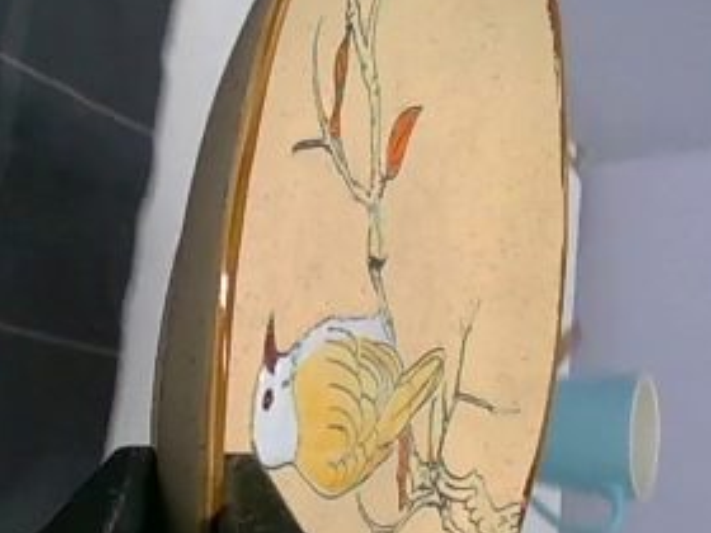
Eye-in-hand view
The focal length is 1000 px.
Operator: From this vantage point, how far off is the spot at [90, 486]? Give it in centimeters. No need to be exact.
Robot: 12 centimeters
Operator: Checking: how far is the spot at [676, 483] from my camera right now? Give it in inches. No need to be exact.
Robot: 35 inches
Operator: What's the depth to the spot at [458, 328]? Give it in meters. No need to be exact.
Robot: 0.25 meters
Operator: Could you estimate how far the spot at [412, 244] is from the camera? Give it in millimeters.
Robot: 220 millimeters
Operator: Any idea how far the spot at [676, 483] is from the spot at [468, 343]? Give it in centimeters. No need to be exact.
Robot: 70 centimeters
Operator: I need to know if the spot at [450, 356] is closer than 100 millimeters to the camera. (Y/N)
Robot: N
